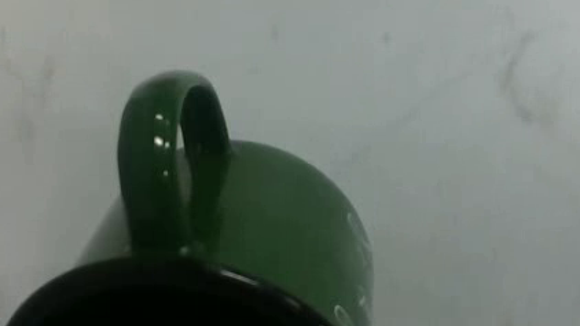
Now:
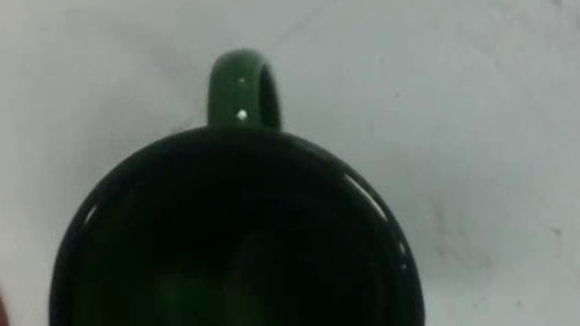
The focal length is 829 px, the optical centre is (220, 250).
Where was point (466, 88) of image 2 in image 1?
[522, 211]
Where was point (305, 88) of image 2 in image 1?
[364, 214]
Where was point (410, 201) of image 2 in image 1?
[475, 320]
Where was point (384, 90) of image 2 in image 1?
[441, 214]
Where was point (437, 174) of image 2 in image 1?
[500, 293]
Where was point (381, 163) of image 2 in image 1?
[443, 283]
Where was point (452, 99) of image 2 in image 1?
[509, 222]
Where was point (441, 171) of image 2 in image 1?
[504, 290]
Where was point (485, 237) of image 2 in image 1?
out of view
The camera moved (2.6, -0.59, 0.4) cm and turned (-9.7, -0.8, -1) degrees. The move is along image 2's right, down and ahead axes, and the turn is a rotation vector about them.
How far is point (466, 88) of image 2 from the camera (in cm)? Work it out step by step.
Match in image 1: (522, 211)
Lens distortion: small
Corrected for the turn = (522, 211) rotated by (9.7, 0.8, 1) degrees = (544, 73)
Disparity in x = 544 - 466 = 78 px
Pixels from centre = 544 - 220 = 324 px
Depth = (focal length · move right - pixels from centre · move ahead) / disparity = (829 · 2.6 - 324 · 0.4) / 78 = (2155.4 - 129.6) / 78 = 2025.8 / 78 = 26.0 cm
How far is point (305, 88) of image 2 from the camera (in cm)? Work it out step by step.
Match in image 1: (364, 214)
Lens distortion: small
Corrected for the turn = (364, 214) rotated by (9.7, 0.8, 1) degrees = (381, 73)
Disparity in x = 381 - 305 = 76 px
Pixels from centre = 381 - 220 = 161 px
Depth = (focal length · move right - pixels from centre · move ahead) / disparity = (829 · 2.6 - 161 · 0.4) / 76 = (2155.4 - 64.4) / 76 = 2091 / 76 = 27.5 cm
